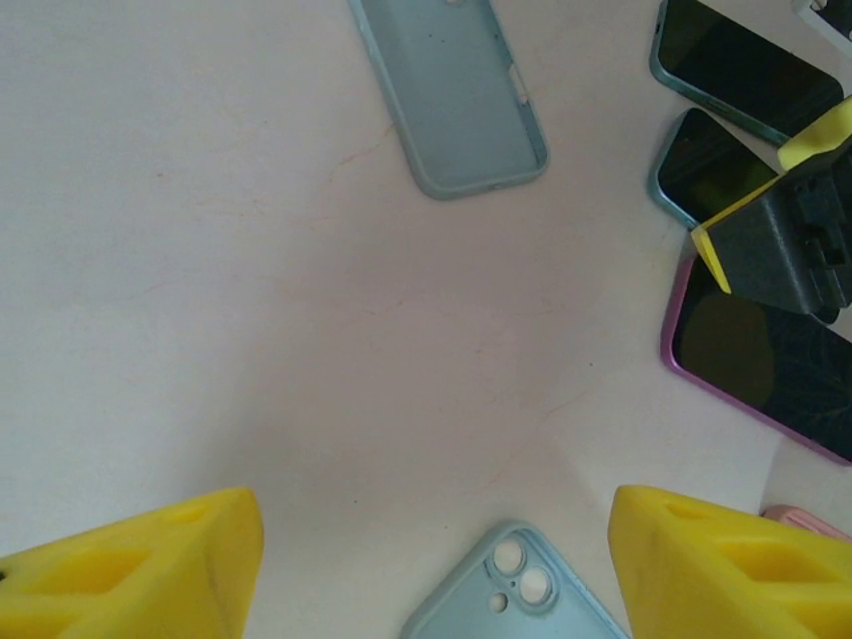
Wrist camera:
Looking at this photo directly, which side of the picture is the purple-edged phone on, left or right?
Right
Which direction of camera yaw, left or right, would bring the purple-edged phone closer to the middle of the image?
Right
